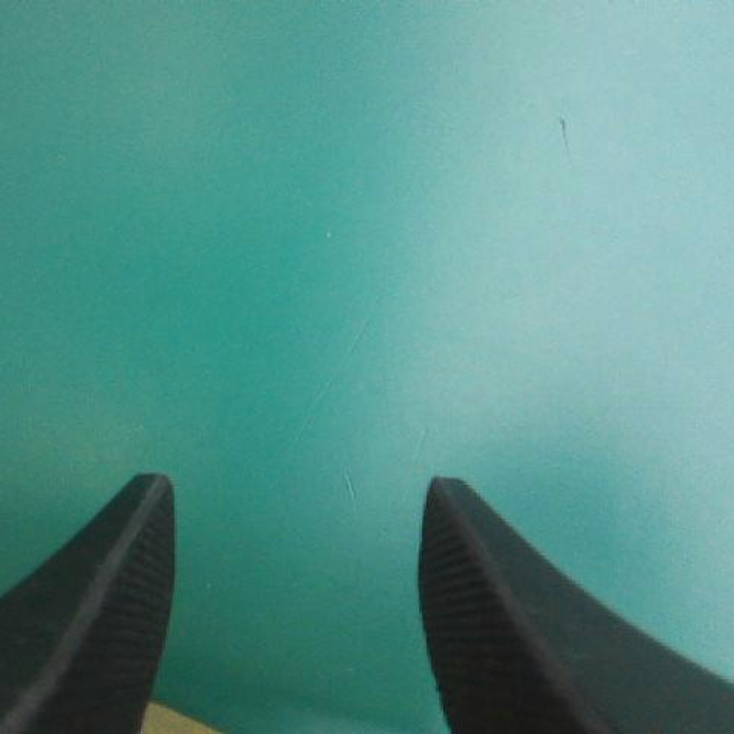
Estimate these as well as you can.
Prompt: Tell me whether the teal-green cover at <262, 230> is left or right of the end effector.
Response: left

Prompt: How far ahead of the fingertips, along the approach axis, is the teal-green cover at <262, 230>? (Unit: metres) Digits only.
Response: 0.209

